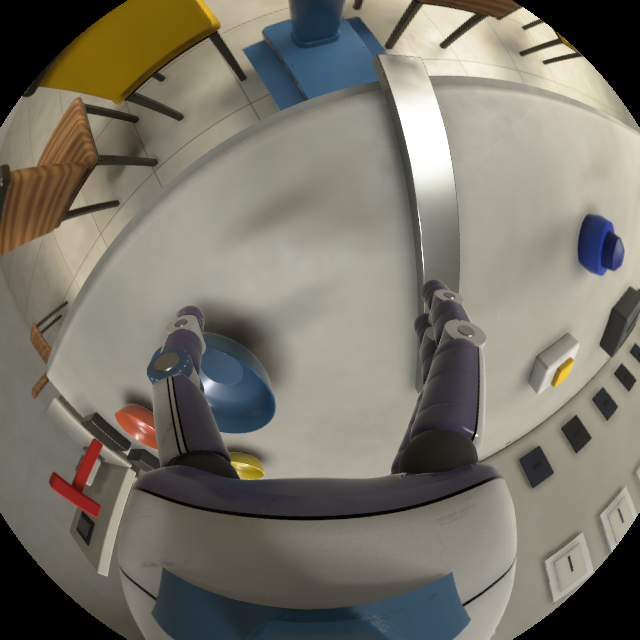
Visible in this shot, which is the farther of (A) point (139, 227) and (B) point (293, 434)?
(B) point (293, 434)

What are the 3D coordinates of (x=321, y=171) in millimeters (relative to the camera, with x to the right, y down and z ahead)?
(1, -139, 179)

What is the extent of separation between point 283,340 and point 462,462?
0.253 metres

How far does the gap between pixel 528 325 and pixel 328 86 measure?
907 millimetres

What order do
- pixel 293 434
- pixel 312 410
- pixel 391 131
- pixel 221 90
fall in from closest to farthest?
pixel 391 131 < pixel 312 410 < pixel 293 434 < pixel 221 90

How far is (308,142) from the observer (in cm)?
16.3

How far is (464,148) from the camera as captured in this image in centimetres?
15.7

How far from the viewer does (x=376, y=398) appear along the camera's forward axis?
34.0 cm

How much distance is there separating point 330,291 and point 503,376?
408 mm

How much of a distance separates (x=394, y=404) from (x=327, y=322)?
0.205m

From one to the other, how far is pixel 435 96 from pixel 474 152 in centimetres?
7.8

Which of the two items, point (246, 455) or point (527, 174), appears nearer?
point (527, 174)

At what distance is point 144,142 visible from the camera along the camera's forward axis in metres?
0.663

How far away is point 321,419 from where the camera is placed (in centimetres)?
36.3

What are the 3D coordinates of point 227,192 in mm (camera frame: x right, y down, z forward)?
(-91, -125, 184)

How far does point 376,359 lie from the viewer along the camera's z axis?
11.66 inches

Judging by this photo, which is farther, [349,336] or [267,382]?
[349,336]

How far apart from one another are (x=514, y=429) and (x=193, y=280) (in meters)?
0.989

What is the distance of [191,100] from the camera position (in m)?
0.593

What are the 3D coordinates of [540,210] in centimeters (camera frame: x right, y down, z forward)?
(31.4, -15.6, 18.1)

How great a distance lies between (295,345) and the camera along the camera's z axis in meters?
0.279

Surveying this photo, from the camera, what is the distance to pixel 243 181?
0.179m

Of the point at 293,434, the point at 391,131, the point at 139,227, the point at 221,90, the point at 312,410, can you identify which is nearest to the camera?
the point at 391,131
